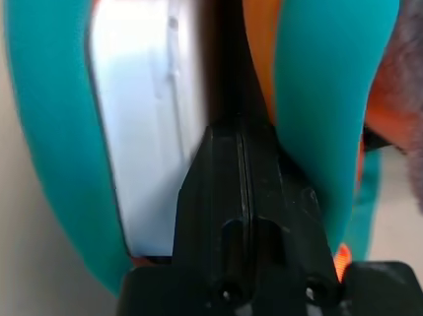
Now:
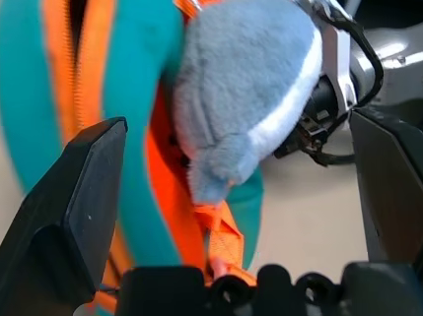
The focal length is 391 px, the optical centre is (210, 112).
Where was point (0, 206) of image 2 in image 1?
[16, 166]
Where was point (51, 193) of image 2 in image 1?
on the gripper
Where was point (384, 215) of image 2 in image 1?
on the gripper
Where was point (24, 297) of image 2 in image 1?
on the gripper
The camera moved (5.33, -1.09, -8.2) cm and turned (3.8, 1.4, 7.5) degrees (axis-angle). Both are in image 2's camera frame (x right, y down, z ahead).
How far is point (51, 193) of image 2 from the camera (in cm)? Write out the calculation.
In image 1: it moves with the camera, so can't triangulate
Depth by eye ~ 8.3 cm
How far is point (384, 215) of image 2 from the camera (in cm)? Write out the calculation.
In image 1: it moves with the camera, so can't triangulate
Depth by eye ~ 9.3 cm
